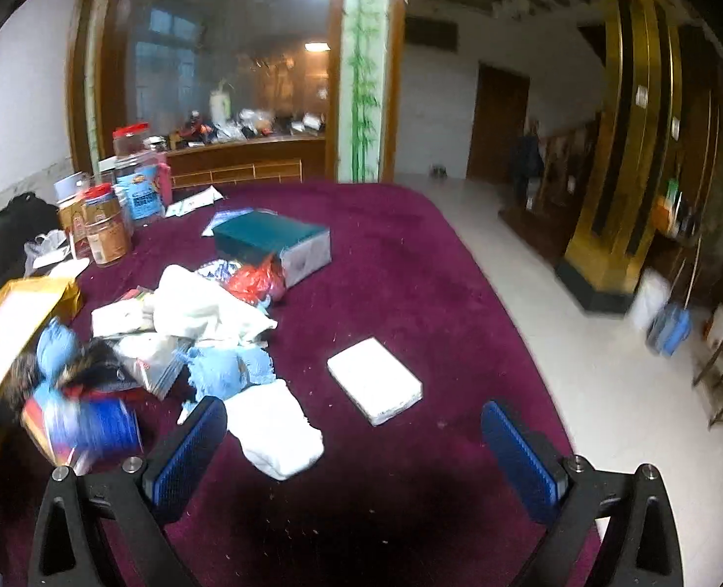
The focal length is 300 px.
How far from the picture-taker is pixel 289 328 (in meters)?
0.290

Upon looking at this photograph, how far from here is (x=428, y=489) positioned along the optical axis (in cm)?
16.2

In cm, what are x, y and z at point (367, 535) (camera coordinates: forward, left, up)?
(13.6, -0.5, -14.2)

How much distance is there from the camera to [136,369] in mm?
159

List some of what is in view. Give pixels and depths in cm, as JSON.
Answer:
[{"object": "table", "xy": [406, 282], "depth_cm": 36.8}]

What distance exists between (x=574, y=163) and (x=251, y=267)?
3350 mm

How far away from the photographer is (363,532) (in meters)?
0.138

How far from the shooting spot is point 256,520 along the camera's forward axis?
13.7 cm

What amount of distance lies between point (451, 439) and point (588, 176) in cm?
321.9

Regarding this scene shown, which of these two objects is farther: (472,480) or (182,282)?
(182,282)

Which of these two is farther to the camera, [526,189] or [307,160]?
[526,189]

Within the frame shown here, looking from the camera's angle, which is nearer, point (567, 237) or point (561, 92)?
point (567, 237)

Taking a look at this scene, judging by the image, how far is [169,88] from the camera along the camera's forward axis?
42.02 inches

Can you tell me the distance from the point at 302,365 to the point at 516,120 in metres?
5.072

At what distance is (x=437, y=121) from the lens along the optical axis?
12.510 ft

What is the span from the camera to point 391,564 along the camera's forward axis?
0.120 metres

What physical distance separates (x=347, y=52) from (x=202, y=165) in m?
0.816

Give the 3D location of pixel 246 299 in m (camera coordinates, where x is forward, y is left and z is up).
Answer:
(0.286, 0.114, -0.005)
